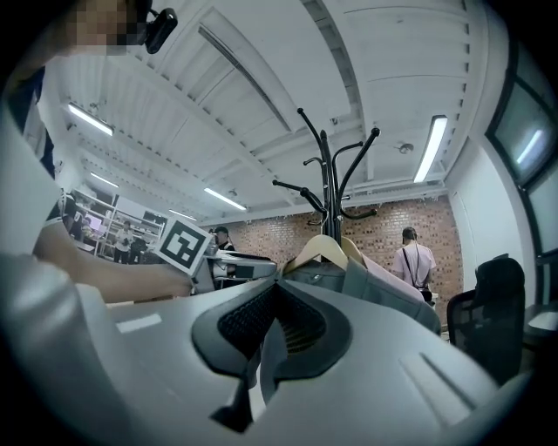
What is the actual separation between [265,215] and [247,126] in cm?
244.2

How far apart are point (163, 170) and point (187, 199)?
1.505 meters

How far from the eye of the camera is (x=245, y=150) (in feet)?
6.488

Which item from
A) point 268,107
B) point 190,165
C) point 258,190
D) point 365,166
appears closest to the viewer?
point 268,107

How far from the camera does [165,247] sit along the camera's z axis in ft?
0.487

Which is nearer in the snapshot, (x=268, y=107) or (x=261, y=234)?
(x=268, y=107)

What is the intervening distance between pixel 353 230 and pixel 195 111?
317.7 cm

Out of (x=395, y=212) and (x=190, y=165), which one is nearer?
(x=395, y=212)

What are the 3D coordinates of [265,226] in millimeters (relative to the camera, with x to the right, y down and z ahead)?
(-372, 239, 3618)

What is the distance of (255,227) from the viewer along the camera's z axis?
150.46 inches

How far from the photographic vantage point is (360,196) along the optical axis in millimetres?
2441

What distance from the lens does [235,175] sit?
2.709 meters

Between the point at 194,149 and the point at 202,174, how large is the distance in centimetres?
80.8

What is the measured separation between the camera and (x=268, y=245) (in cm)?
333.0

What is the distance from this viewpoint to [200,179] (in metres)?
2.937

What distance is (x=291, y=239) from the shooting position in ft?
9.951

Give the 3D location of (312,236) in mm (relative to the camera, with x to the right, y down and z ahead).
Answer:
(733, 397, 2791)
